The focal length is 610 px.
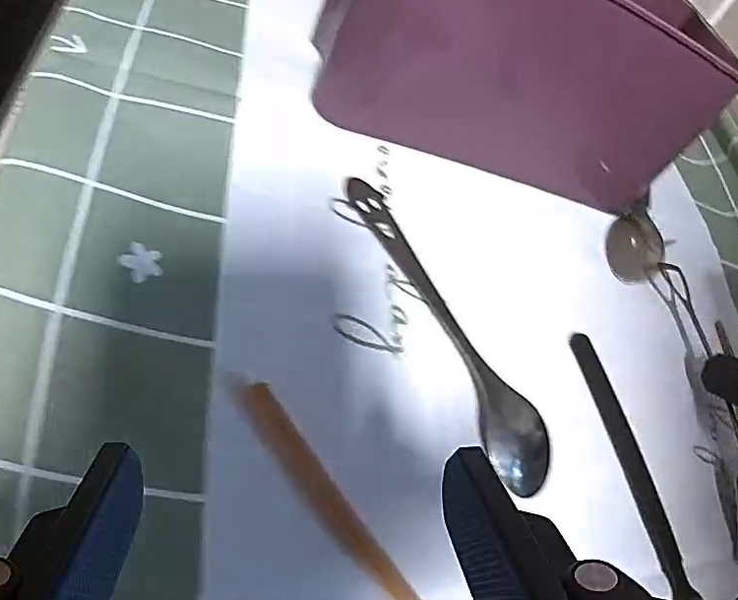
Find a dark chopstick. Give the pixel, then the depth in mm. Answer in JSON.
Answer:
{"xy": [631, 468], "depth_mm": 220}

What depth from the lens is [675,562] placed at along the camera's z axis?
20.5 cm

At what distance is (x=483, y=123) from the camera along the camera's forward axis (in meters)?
0.250

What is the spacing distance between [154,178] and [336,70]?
0.087 metres

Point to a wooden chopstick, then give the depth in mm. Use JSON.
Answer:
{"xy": [367, 557], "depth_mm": 164}

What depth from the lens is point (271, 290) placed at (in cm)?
19.8

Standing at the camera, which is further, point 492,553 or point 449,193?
point 449,193

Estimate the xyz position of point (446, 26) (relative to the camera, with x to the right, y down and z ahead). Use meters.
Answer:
(0.031, -0.101, 0.208)

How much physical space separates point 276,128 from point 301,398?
114mm

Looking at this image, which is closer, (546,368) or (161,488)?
(161,488)

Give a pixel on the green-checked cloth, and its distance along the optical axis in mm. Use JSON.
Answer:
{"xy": [111, 180], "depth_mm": 189}

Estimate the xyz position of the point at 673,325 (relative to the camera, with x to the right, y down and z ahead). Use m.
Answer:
(0.156, 0.013, 0.281)

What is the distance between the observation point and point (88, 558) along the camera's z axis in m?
0.075

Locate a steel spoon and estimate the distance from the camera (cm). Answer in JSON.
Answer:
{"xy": [516, 437], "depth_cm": 20.6}

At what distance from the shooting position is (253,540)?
154mm

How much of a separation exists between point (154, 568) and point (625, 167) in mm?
263

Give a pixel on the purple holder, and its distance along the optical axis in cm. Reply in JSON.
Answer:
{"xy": [523, 52], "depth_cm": 21.9}

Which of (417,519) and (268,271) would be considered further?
(268,271)

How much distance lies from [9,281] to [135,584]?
94mm

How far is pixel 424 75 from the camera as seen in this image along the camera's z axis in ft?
0.747

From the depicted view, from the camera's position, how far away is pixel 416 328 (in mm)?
215

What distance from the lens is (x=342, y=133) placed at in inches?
9.84
